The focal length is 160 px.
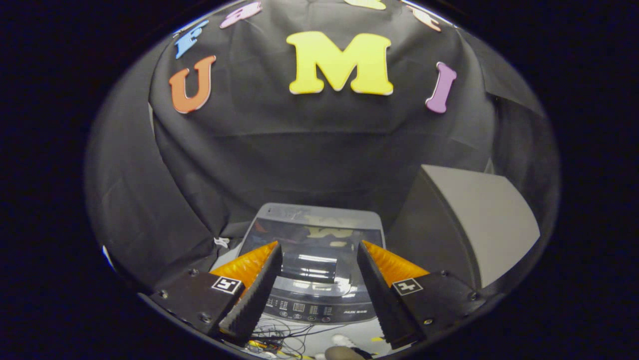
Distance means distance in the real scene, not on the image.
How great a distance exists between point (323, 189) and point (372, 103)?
459mm

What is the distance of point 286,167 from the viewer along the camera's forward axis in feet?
2.145

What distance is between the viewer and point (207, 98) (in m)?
0.420

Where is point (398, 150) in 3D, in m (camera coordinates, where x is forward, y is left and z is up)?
(0.583, -0.297, 0.142)

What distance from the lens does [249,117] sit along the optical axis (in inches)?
19.65

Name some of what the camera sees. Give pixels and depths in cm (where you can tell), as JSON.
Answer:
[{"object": "large grey box", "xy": [474, 225]}, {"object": "small white scrap", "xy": [220, 242], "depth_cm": 90.3}, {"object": "washing machine", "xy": [315, 259]}]

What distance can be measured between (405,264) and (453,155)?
72.5 cm

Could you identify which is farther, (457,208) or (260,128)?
(260,128)

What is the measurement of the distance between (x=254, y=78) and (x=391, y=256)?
0.636 m

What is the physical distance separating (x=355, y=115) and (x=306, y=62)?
272mm

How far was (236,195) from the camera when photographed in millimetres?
779

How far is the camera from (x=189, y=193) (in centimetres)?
66.8

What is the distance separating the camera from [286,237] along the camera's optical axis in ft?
1.308

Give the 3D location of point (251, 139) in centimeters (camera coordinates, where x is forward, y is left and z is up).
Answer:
(56.5, 28.5, 19.1)

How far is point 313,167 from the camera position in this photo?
64.8cm

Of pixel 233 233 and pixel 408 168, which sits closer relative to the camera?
pixel 408 168

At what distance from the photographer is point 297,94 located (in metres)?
0.448
